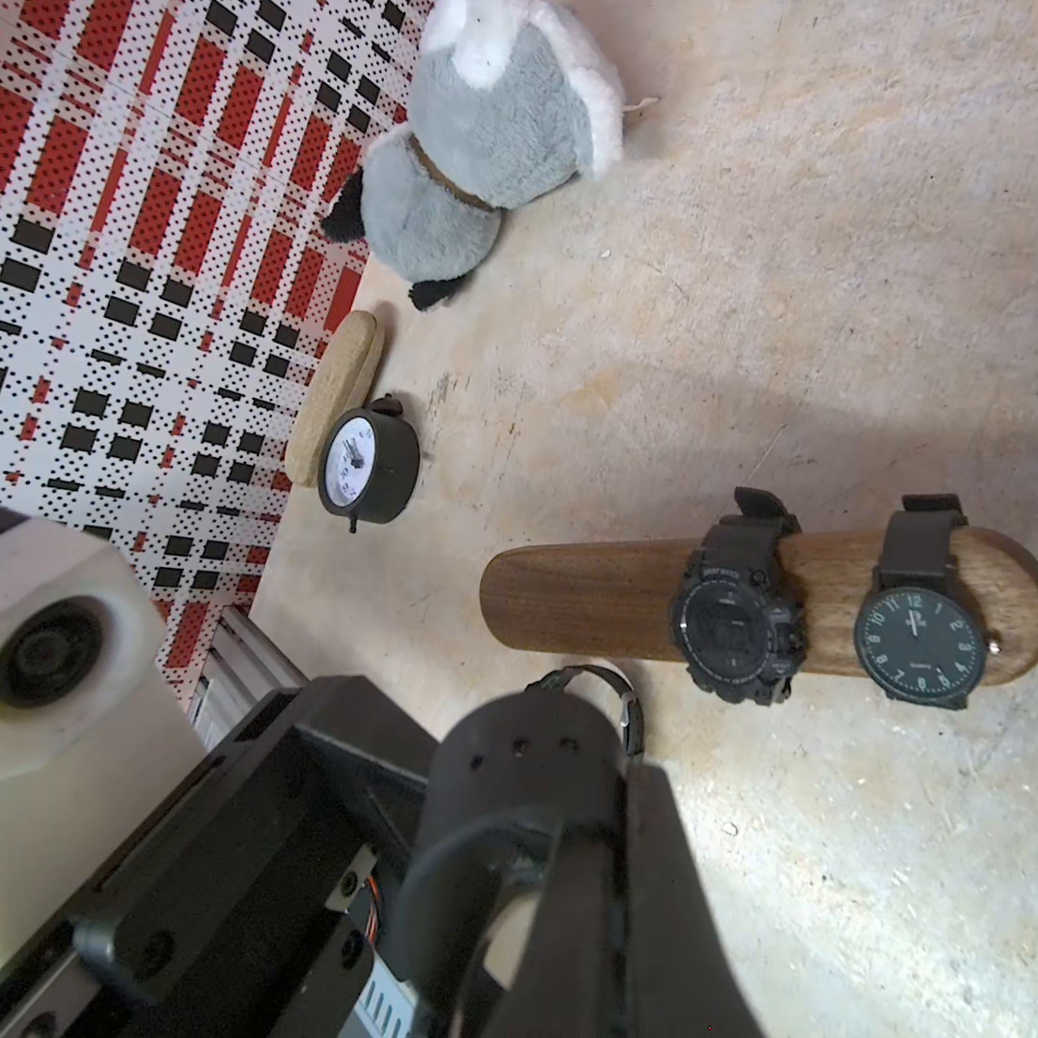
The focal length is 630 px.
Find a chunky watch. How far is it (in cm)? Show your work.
Pixel: (735, 609)
Opposite edges: (674, 600), (795, 593)
Size in pixels = √((795 − 674)² + (600 − 593)²) = 121 px
Actual size ≈ 4.7 cm
Depth = focal length × actual size ÷ size in pixels = 630 × 4.7 ÷ 121 = 24.5 cm
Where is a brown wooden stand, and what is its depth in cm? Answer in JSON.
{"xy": [566, 598], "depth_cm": 30.7}
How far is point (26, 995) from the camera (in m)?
0.12
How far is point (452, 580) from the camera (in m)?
0.48
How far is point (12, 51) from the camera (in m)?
0.45
